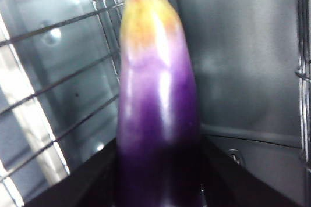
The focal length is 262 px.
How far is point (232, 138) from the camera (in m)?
0.295
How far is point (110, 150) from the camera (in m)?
0.105
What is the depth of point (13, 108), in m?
0.174
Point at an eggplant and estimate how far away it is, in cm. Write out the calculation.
Pixel: (154, 113)
Edge pixels: (120, 91), (196, 91)
Size in pixels = 196 - 120 = 76 px
Actual size ≈ 2.8 cm
Depth = focal length × actual size / size in pixels = 262 × 2.8 / 76 = 9.7 cm
